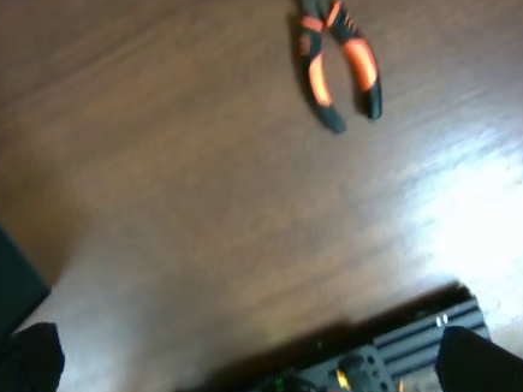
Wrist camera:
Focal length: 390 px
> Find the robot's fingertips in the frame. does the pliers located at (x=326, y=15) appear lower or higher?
Higher.
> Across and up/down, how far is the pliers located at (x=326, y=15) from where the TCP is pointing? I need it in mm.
Right 55 millimeters / up 77 millimeters.
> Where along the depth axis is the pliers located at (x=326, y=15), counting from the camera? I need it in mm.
Around 283 millimeters.
